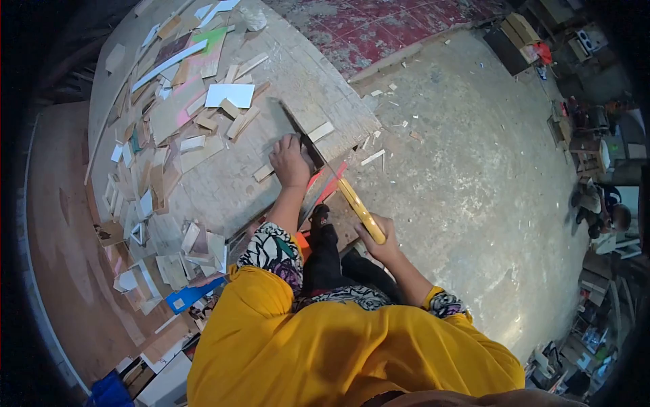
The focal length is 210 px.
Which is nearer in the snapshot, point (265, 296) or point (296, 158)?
point (265, 296)

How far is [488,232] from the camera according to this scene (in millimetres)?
1226

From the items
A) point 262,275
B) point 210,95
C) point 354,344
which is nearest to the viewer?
point 354,344

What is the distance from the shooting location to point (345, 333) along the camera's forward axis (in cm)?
23.0

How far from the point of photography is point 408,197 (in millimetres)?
1186

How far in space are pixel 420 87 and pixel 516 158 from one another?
968 mm

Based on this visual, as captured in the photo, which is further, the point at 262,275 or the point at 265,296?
the point at 262,275

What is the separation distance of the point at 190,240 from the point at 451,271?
4.807 feet

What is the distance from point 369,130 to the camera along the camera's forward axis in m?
0.468

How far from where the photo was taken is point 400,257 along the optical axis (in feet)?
1.270

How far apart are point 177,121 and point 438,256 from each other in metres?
1.500

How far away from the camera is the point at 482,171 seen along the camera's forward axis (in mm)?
1164

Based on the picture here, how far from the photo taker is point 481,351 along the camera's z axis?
173 millimetres

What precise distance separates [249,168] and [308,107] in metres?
0.209

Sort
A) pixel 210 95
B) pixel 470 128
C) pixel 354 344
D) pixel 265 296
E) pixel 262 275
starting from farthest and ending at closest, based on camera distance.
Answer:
pixel 470 128 > pixel 210 95 > pixel 262 275 > pixel 265 296 > pixel 354 344

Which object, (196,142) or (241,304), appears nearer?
(241,304)

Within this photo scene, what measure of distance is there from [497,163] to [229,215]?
165.0cm

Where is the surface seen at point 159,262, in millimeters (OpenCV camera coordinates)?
(-539, 159, 450)

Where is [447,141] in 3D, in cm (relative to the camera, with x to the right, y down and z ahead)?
(70.9, -44.2, 114.4)

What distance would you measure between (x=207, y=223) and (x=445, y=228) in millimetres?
1278

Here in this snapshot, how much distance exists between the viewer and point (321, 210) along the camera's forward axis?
3.947ft

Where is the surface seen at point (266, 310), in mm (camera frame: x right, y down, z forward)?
(-88, 125, 229)

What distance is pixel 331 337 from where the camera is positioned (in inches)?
8.54
